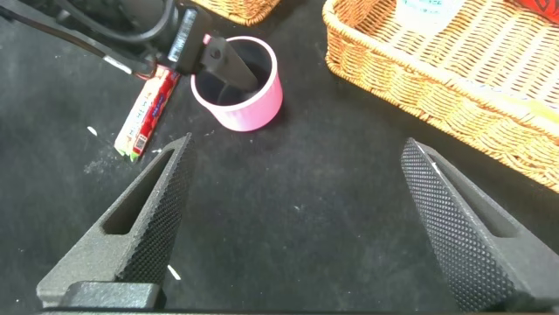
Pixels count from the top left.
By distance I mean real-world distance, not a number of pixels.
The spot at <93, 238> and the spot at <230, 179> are 8.6 in apart.
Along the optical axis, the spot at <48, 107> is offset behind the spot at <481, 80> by 4.5 in.
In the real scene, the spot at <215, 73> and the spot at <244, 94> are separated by 3.7 in, point to point.
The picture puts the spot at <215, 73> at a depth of 9.2 in.
